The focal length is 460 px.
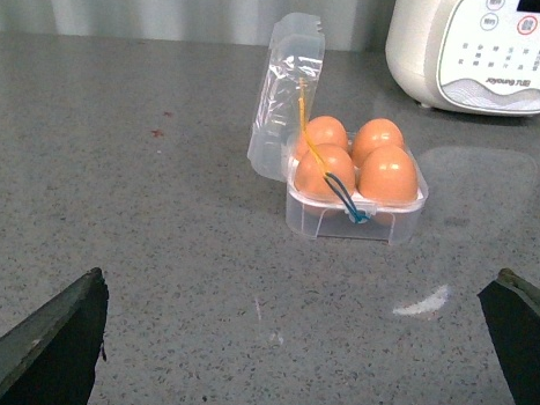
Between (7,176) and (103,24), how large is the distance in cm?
44.8

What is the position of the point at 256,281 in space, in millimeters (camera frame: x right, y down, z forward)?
(-9, 50, 295)

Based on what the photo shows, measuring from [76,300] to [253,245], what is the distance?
241mm

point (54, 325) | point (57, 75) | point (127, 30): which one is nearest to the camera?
point (54, 325)

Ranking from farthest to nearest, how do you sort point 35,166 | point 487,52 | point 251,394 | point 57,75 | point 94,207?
point 57,75 > point 487,52 > point 35,166 > point 94,207 > point 251,394

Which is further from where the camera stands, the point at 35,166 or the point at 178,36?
the point at 178,36

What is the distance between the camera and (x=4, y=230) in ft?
1.05

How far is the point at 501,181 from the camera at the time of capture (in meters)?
0.43

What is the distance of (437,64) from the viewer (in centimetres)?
49.3

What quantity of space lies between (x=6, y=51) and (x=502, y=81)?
656 mm

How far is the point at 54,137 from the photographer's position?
1.437 feet

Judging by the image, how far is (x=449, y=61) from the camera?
48.7cm

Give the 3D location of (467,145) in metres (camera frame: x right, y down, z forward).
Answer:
(0.205, -0.060, 0.484)

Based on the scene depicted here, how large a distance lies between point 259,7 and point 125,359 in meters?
0.62

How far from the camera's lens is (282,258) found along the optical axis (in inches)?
12.42

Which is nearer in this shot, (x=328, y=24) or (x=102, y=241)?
(x=102, y=241)

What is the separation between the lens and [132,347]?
0.811 feet

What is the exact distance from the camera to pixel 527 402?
0.298 feet

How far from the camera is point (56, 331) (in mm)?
77

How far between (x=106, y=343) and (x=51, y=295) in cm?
5.3

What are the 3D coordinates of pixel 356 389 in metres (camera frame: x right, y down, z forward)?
(0.044, 0.095, 0.238)

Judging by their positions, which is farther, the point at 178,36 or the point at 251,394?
the point at 178,36

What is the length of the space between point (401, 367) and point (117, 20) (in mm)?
691
